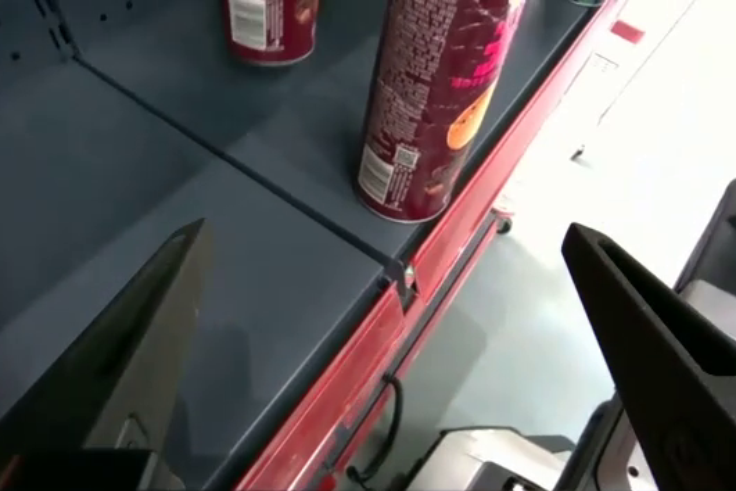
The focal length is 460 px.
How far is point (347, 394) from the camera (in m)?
0.262
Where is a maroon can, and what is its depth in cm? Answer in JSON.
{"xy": [448, 35], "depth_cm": 19.2}
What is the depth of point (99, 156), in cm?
29.3
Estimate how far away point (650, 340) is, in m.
0.093
